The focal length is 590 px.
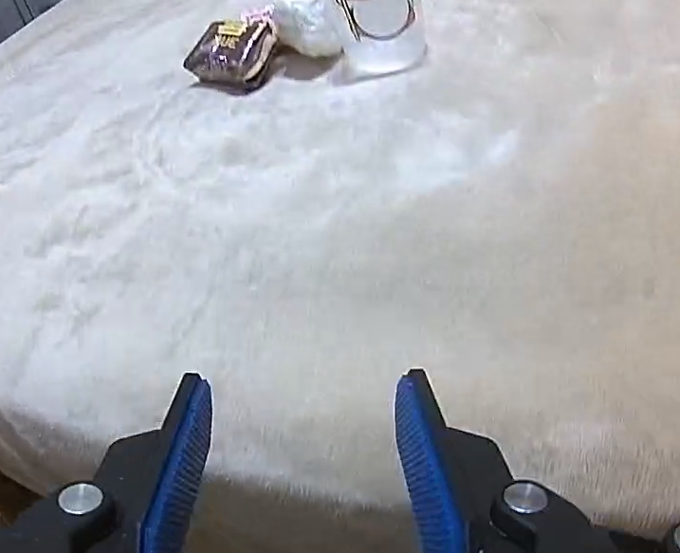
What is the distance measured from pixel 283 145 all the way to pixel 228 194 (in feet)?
0.155

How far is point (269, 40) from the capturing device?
16.27 inches

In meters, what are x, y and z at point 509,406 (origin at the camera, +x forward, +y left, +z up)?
(0.207, -0.063, -0.048)

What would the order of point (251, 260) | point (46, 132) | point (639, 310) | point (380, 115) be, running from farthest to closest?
point (46, 132) > point (380, 115) > point (251, 260) > point (639, 310)

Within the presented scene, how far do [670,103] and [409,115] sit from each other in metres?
0.153

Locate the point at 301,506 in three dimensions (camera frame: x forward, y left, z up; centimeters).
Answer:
(23.0, 1.5, -9.6)

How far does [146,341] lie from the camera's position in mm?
264

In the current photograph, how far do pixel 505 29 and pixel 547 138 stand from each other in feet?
0.467

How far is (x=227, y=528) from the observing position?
26.8cm

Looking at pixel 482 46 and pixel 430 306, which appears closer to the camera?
pixel 430 306

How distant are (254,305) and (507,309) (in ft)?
0.361

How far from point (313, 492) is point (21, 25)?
1.665m

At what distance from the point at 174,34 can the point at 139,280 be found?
33.4cm

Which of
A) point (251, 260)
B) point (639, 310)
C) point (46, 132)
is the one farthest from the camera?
point (46, 132)

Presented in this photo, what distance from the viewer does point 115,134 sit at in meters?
0.380

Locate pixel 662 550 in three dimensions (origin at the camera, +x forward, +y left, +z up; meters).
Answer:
(0.069, -0.047, -0.040)

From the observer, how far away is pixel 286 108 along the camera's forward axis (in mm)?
360

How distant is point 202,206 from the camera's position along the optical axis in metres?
0.304

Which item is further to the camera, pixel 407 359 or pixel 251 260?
pixel 251 260

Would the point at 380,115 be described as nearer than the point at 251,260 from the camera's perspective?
No

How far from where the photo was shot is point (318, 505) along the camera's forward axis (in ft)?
0.739

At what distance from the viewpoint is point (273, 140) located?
1.097ft

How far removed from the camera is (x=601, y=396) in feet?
0.651
